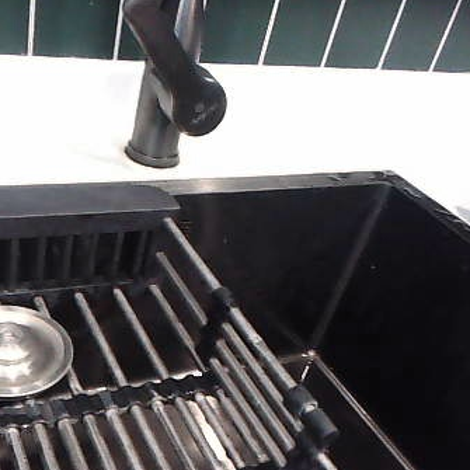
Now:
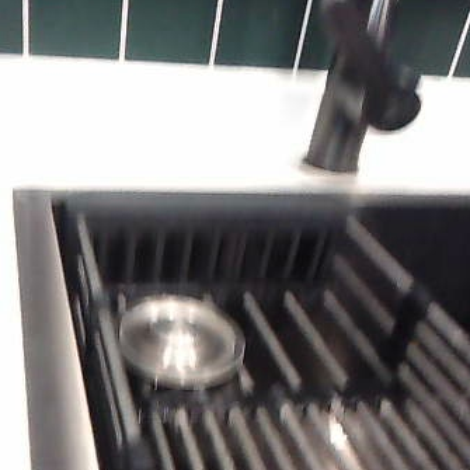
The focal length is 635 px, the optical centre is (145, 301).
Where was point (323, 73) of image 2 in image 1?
[140, 64]
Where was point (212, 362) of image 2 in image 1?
[43, 370]
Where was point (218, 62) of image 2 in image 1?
[36, 53]
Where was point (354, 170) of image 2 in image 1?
[174, 160]
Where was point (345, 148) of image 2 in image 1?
[166, 137]
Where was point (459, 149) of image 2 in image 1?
[270, 132]
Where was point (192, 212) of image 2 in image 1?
[15, 222]
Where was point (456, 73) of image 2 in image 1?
[265, 62]
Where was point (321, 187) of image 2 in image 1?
[142, 185]
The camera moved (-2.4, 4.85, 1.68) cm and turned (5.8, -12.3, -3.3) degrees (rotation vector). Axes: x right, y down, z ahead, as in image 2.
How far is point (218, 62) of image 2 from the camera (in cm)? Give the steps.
Same point in image 1: (36, 53)
Lens distortion: small
With the camera's turn undone = (36, 53) rotated by (-5.8, 12.3, 3.3) degrees = (187, 125)
Shift in y = 125 - 62 = 63 px
Pixels from centre = 125 - 301 = -176 px
Depth = (focal length * move down - pixels from centre * move ahead) / shift = (635 * 4.85 - (-176) * 1.68) / 63 = (3079.75 - (-295.68)) / 63 = 3375.43 / 63 = 53.6 cm
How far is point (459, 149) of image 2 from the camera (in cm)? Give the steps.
Same point in image 1: (270, 132)
Lens distortion: small
With the camera's turn undone = (270, 132) rotated by (-5.8, 12.3, 3.3) degrees = (424, 202)
Shift in y = 202 - 149 = 53 px
Pixels from centre = 202 - 301 = -99 px
Depth = (focal length * move down - pixels from centre * move ahead) / shift = (635 * 4.85 - (-99) * 1.68) / 53 = (3079.75 - (-166.32)) / 53 = 3246.07 / 53 = 61.2 cm
